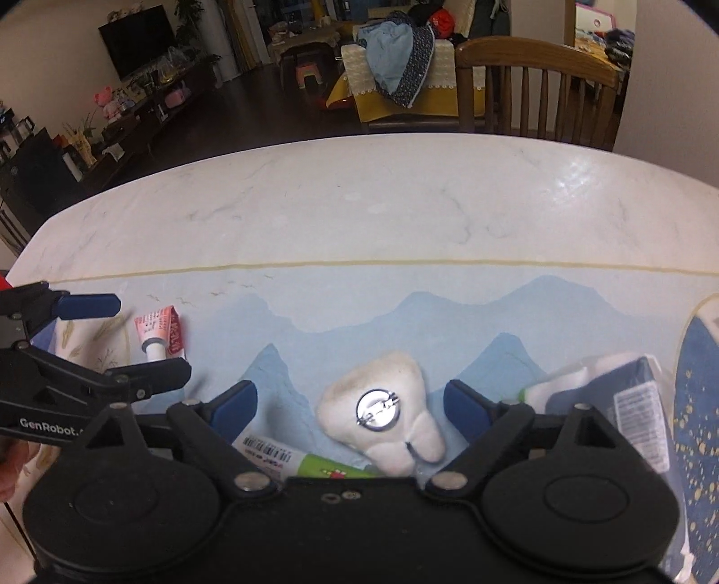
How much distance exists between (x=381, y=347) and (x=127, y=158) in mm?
2984

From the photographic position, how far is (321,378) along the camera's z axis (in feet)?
0.588

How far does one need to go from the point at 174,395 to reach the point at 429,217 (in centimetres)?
21.6

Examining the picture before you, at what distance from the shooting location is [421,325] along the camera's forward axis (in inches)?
7.39

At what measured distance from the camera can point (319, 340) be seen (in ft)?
0.635

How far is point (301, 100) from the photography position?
7.601 ft

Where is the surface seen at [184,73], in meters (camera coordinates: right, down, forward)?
(-1.834, -2.552, 2.650)

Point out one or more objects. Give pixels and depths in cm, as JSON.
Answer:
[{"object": "round metal pin", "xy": [381, 414], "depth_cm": 13.8}, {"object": "dark wrapped packet", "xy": [629, 405], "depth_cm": 8.1}, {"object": "sachet", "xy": [159, 333], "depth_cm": 18.2}]

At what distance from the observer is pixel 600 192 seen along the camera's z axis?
0.229 meters

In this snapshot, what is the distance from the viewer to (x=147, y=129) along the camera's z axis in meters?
2.308

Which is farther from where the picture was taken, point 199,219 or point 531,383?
point 199,219

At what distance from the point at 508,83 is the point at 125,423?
91.6cm

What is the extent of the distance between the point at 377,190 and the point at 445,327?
0.138 meters

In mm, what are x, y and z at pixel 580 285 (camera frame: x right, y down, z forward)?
(149, -15, 183)

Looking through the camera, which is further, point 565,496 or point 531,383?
point 531,383

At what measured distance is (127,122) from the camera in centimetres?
209.7

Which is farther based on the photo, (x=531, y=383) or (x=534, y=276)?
(x=534, y=276)

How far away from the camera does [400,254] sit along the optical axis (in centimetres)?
22.1
